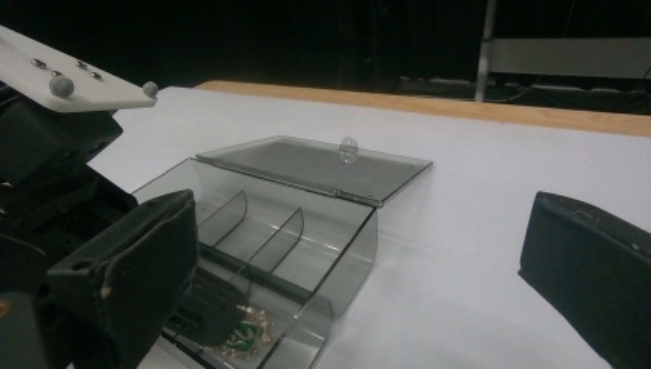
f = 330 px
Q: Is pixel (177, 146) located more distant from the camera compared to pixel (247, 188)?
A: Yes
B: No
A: A: Yes
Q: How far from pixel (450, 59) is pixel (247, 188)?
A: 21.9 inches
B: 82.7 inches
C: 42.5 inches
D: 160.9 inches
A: B: 82.7 inches
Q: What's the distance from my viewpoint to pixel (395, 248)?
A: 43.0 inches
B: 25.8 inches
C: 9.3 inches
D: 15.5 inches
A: C: 9.3 inches
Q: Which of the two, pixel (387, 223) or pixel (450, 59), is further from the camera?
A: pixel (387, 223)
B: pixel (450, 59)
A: B: pixel (450, 59)
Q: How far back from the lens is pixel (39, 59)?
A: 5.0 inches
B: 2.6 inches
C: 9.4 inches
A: A: 5.0 inches
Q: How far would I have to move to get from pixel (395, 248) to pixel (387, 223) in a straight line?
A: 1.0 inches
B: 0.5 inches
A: A: 1.0 inches
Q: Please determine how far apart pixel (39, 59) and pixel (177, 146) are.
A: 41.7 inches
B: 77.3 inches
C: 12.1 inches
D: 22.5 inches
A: C: 12.1 inches
